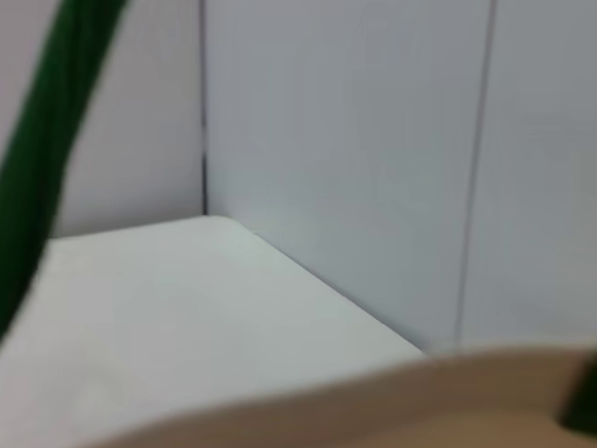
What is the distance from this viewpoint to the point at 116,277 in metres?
0.684

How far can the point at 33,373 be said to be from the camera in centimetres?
53.0

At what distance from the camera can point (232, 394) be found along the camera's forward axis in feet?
1.690

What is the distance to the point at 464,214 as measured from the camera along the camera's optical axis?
1.702 feet

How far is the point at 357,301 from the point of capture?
2.100ft

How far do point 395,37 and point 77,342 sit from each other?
0.302 meters

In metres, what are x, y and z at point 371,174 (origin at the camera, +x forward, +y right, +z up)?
(0.598, 0.053, 0.036)

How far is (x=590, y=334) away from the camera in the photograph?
453mm

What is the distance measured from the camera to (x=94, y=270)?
0.699 metres

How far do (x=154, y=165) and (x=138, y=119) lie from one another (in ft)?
0.166

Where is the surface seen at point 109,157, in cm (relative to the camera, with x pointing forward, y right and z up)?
(78.1, -18.0, 6.4)

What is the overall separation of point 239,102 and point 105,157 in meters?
0.140

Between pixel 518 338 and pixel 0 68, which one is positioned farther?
pixel 0 68

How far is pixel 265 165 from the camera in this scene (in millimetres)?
735

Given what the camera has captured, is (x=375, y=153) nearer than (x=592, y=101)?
No

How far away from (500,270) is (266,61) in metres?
0.300

